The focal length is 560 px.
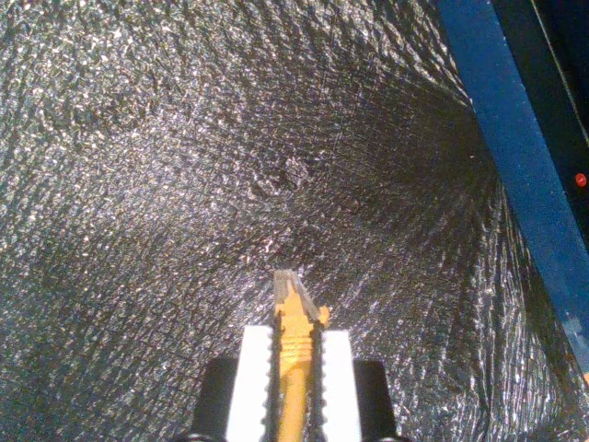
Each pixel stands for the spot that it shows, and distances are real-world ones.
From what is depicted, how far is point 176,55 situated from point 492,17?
10.72 inches

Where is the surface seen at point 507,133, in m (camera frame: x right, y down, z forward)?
(0.169, -0.071, 0.463)

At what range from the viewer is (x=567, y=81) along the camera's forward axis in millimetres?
433

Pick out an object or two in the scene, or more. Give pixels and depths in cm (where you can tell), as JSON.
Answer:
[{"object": "black mat", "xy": [185, 184], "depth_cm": 36.2}, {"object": "yellow-orange cable", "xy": [294, 369]}]

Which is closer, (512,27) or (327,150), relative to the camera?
(327,150)

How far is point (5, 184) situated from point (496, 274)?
12.70 inches

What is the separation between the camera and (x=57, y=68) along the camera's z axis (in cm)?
35.3

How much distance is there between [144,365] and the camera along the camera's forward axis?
0.34 m

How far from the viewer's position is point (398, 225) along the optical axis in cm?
38.9

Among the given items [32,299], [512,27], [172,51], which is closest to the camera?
[32,299]

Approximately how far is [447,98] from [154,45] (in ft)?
0.69

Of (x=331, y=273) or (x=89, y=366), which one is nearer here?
(x=89, y=366)

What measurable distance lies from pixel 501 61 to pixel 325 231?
22.7cm

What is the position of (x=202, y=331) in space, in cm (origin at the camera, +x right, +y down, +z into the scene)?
(-6.1, 7.0, 34.9)

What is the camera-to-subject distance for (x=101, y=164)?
0.35 metres

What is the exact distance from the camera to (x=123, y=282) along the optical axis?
34.4 centimetres

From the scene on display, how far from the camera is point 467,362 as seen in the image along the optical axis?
0.37m

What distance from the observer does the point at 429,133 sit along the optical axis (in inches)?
16.04
